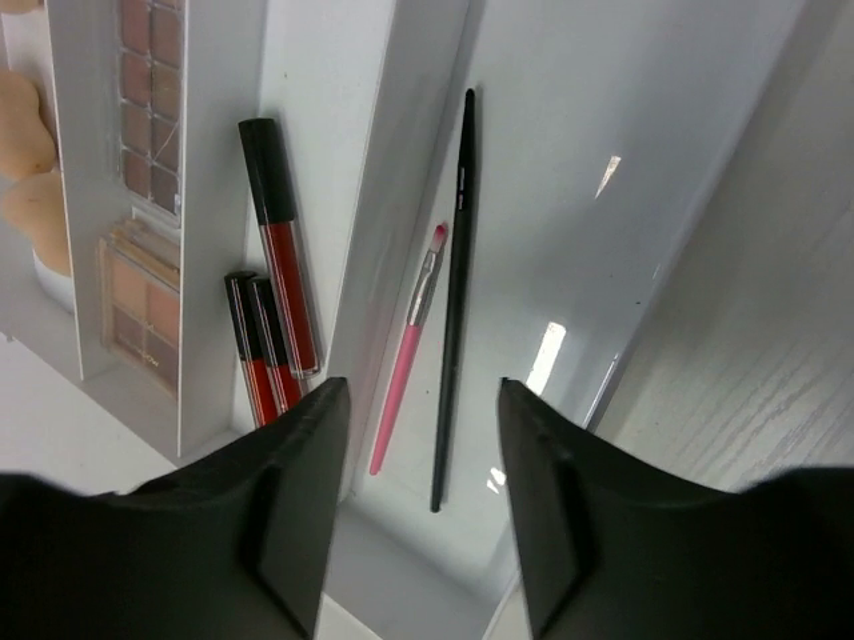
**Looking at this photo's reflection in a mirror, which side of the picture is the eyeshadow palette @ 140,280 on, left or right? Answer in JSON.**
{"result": "right"}

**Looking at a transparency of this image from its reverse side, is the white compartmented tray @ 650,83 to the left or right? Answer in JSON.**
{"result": "left"}

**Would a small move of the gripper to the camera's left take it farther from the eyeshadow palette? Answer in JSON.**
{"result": "no"}

